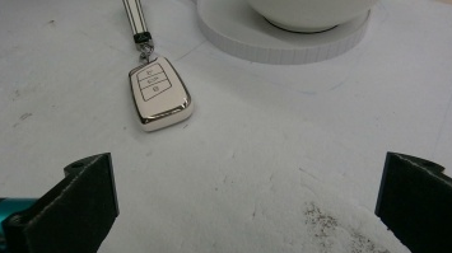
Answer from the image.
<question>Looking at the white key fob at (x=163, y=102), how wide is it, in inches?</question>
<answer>1.4 in</answer>
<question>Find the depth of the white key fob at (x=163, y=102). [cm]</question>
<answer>19.1 cm</answer>
